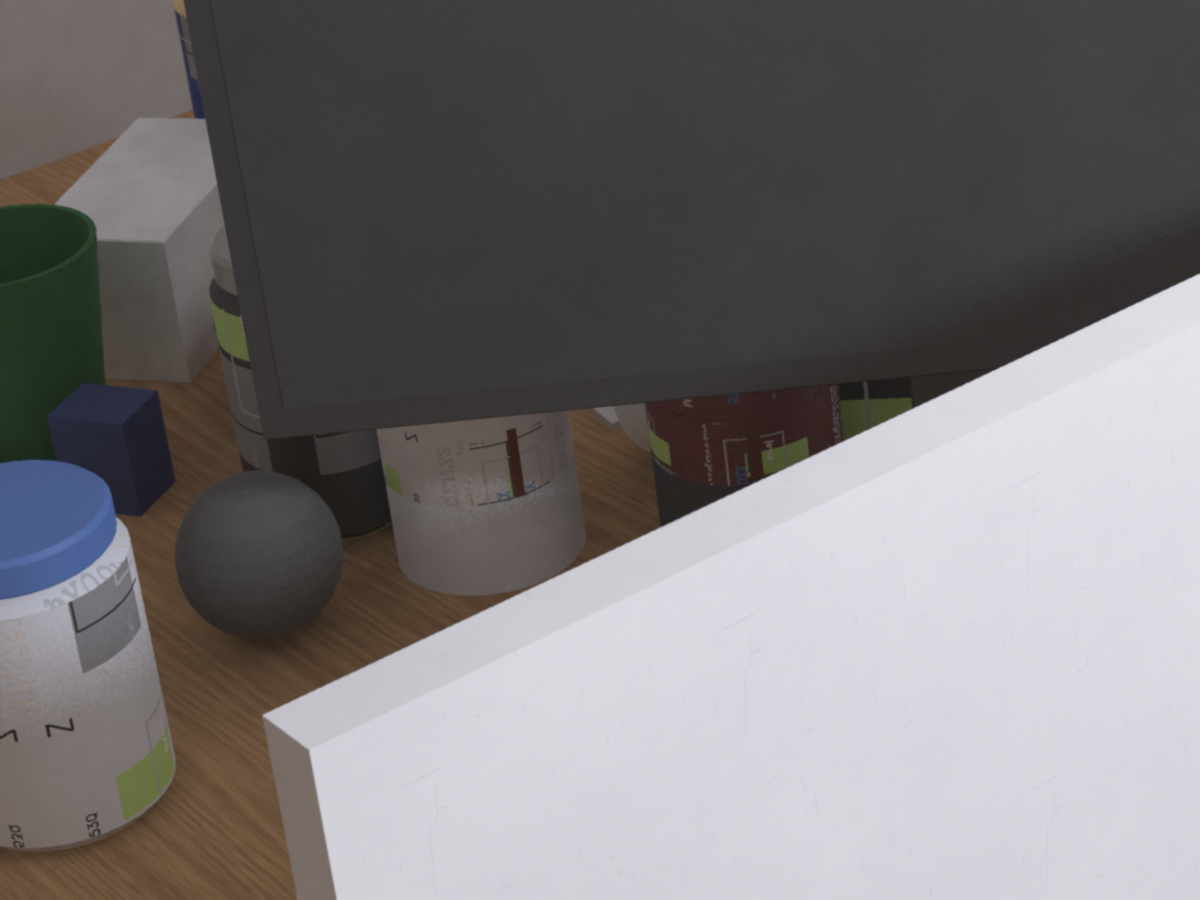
- The block at pixel (116,442): more than 900 millimeters from the lens or not?
A. No B. Yes
- B.
- How far do you reckon the ball at pixel (258,555) is from the point at (938,520)?
A. 1111 millimeters B. 514 millimeters
- B.
- The point at (1066,24) and the ball at pixel (258,555): which of them is farther from the lens?
A. the ball at pixel (258,555) B. the point at (1066,24)
- A.
- What's the distance to the point at (1194,260) from the camera position?
A. 3220 millimeters B. 5280 millimeters C. 1198 millimeters D. 1964 millimeters
- C.
- I want to know how far the point at (145,584) is from the camera.
A. 517 millimeters B. 859 millimeters C. 2371 millimeters D. 1427 millimeters
- D.
- How far away from the viewer does the point at (938,520) sit?
A. 399 millimeters B. 871 millimeters C. 589 millimeters
- B.
